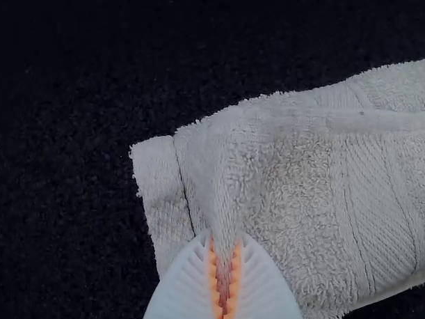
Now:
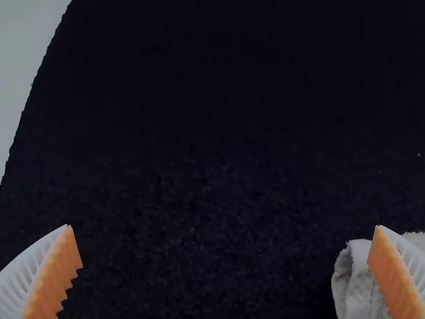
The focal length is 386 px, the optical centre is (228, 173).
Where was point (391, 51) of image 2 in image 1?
out of view
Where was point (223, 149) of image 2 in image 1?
[28, 50]
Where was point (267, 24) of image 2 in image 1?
out of view
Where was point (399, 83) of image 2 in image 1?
out of view
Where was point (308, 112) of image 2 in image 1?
out of view
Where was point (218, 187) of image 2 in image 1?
[20, 92]
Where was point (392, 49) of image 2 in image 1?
out of view
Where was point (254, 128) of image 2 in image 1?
[61, 17]
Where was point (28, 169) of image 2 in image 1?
out of view
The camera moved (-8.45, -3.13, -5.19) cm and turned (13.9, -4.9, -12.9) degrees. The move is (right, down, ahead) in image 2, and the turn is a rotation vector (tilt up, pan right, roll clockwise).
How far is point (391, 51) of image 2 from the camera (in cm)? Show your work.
Same point in image 1: out of view, so can't triangulate
Depth by eye ≈ 32.2 cm
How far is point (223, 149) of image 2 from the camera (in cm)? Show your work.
Same point in image 1: (28, 50)
Lens distortion: too large to triangulate
Depth by eye ≈ 26.2 cm
